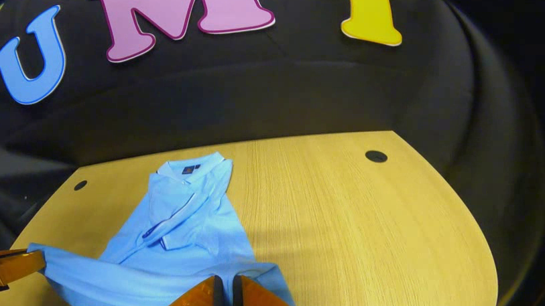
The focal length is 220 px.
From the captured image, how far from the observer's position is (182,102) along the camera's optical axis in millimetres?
478

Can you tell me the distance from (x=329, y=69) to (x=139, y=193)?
21.37 inches

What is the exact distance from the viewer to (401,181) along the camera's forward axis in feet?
1.263

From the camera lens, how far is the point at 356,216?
0.311 m

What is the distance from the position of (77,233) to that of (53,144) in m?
0.445

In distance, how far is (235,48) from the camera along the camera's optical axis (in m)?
0.406

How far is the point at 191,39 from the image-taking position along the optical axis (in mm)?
373

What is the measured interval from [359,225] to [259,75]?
39.3 centimetres

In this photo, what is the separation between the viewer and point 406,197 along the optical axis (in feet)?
1.111

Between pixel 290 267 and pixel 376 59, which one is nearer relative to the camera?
pixel 290 267

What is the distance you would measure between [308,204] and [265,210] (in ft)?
0.236

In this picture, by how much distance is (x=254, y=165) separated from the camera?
47.6 cm

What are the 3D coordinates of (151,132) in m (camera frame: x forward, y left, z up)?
(0.522, 0.325, 0.075)

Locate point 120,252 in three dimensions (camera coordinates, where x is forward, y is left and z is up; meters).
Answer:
(0.235, 0.228, -0.169)

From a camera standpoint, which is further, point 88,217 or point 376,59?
point 376,59

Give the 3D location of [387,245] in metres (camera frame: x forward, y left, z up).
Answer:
(0.251, -0.174, -0.137)

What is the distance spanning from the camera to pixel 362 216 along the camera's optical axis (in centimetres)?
30.9

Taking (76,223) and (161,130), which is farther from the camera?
(161,130)

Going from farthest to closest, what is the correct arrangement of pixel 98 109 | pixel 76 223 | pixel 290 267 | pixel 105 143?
pixel 105 143
pixel 98 109
pixel 76 223
pixel 290 267

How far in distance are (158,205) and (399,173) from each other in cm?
49.7

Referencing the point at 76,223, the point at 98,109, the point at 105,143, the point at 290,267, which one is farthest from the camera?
the point at 105,143

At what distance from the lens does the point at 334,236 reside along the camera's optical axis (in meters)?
0.280

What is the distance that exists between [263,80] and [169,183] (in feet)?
1.103
